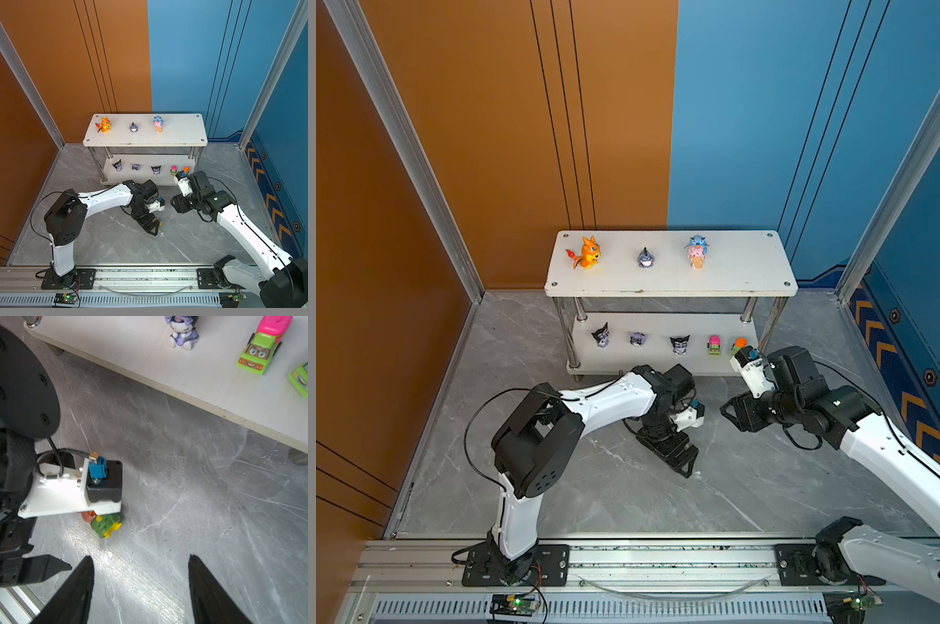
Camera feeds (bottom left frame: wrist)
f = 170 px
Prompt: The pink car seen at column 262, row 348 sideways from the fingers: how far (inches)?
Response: Right by 4.8 inches

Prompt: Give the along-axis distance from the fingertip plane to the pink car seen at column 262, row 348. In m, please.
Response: 0.137 metres

